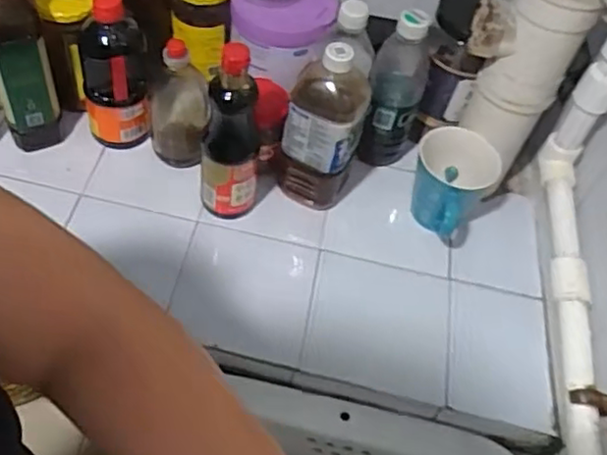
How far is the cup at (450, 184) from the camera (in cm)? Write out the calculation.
Opposite edges: (480, 136), (414, 220)
Real size ≈ 12.4 cm
Size in the image = √((480 - 414)² + (220 - 136)²) = 107 px
Focal length ≈ 660 px
Depth = focal length × real size / size in the image = 660 × 12.4 / 107 = 76.5 cm
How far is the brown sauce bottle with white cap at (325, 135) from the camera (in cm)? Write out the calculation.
Opposite edges: (344, 41), (302, 204)
Real size ≈ 19.3 cm
Size in the image = √((344 - 302)² + (204 - 41)²) = 168 px
Depth = focal length × real size / size in the image = 660 × 19.3 / 168 = 75.8 cm
